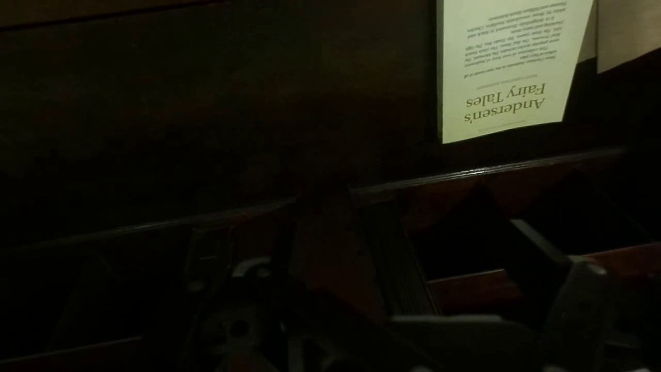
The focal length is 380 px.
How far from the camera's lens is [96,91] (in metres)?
0.34

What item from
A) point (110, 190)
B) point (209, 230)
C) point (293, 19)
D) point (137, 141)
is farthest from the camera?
point (209, 230)

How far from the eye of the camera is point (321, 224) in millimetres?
449

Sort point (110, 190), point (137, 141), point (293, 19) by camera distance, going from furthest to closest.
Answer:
point (110, 190)
point (137, 141)
point (293, 19)

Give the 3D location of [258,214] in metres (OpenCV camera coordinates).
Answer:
(-0.089, 0.031, 0.456)

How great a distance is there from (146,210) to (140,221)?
0.065ft

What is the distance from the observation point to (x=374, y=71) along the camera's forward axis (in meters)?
0.36

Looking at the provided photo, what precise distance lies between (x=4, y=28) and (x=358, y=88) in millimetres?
295

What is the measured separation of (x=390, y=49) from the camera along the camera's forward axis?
1.157ft

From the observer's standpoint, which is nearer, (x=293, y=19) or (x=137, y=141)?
(x=293, y=19)

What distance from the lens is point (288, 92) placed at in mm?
366

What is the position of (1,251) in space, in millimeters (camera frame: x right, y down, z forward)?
(-378, 72, 433)

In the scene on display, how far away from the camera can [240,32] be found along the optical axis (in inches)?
12.78

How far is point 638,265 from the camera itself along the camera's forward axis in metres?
0.39

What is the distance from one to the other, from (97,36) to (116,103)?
59 mm

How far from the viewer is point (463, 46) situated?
0.34 m

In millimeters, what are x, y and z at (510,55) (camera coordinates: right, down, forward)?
(164, -123, 348)

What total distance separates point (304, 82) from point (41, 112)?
0.24m

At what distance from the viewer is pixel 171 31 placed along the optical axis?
31.6 cm

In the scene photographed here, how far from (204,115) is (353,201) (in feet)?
0.65

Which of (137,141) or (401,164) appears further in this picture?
(401,164)

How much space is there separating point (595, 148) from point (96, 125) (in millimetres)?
561

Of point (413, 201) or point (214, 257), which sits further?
point (413, 201)
